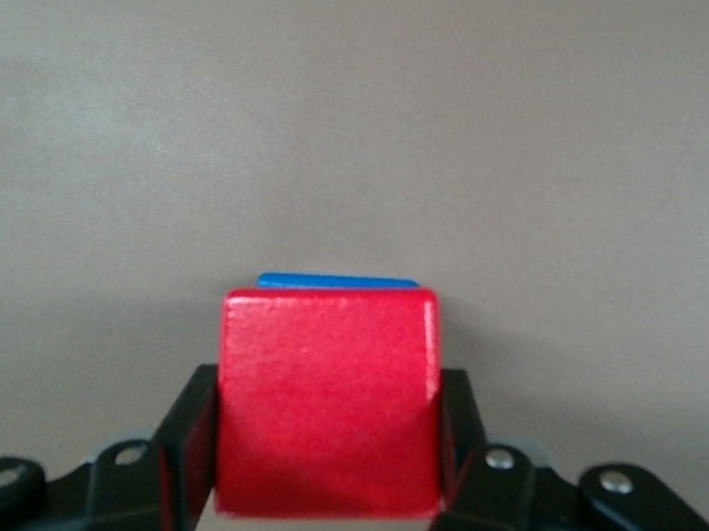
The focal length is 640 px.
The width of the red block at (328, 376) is 0.05 m.
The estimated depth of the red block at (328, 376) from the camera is 0.15 m.
